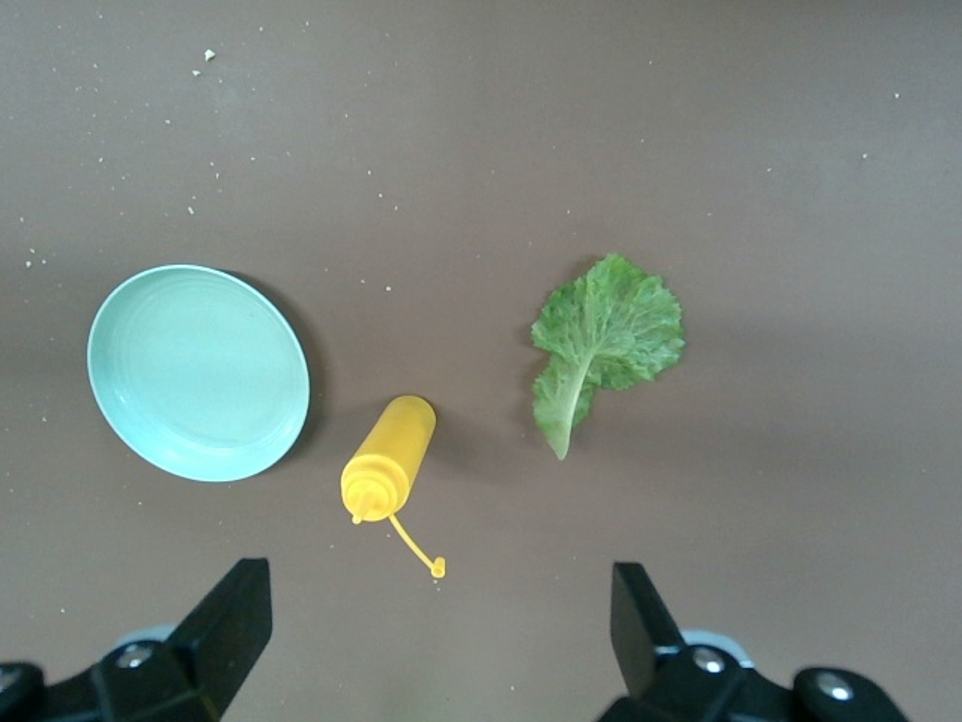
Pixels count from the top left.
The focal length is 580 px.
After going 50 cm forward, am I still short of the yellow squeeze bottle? no
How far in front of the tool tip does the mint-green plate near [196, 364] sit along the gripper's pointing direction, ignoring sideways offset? 36.5 cm
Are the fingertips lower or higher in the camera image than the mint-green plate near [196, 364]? lower
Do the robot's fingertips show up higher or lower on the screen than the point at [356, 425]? lower
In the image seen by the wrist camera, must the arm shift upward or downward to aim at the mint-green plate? up
